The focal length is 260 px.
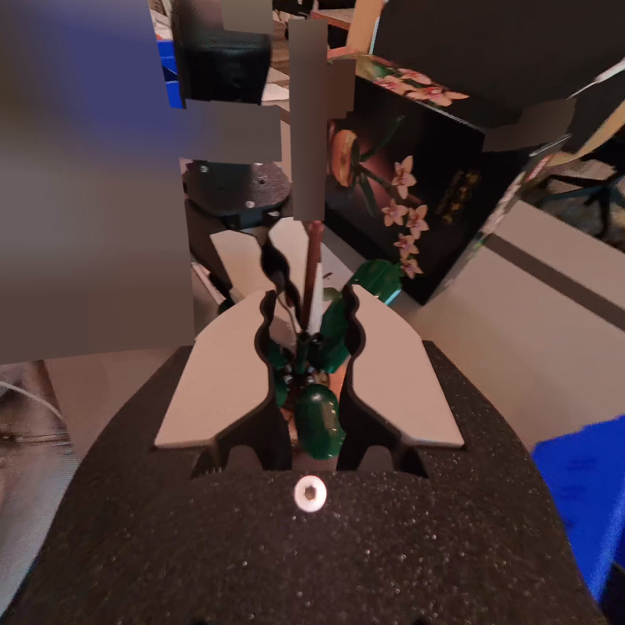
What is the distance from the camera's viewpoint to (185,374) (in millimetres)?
79

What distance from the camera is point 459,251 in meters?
0.266

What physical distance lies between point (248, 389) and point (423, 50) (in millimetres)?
427

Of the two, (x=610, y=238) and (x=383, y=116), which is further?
(x=610, y=238)

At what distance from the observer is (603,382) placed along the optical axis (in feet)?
0.990

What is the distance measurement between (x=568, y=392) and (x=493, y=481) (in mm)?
347

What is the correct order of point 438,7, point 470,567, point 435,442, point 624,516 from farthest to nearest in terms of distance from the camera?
point 438,7
point 624,516
point 435,442
point 470,567

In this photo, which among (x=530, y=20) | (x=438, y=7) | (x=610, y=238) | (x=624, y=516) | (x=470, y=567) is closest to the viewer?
(x=470, y=567)

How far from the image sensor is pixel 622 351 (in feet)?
1.082

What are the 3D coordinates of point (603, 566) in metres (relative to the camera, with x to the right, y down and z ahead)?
(0.133, 0.116, 0.120)

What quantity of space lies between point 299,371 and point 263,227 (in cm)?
11.2

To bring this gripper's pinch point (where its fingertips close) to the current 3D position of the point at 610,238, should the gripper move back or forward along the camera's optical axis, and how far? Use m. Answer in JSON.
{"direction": "forward", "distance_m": 1.508}

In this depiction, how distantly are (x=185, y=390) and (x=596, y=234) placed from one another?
2.433 metres

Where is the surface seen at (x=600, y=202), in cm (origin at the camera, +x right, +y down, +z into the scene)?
(177.4, -67.8, 161.4)

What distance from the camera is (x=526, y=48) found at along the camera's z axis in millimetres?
250

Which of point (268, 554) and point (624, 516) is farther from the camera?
point (624, 516)

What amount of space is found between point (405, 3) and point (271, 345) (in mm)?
422

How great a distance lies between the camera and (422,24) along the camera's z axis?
299 millimetres

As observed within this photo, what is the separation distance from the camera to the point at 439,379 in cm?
7.8

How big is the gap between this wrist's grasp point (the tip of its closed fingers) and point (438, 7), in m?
0.376

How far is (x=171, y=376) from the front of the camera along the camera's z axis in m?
0.078

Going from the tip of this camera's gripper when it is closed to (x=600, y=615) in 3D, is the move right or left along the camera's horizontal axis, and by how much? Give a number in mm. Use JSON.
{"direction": "right", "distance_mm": 45}

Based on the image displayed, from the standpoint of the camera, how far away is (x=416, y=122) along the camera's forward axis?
236 millimetres

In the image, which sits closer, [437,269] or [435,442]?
[435,442]

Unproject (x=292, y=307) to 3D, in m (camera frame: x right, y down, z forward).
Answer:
(-0.015, -0.003, 0.192)

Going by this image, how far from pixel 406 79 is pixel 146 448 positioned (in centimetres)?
35.1

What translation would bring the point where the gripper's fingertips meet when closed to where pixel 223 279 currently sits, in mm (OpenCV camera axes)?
(-53, -10, 17)
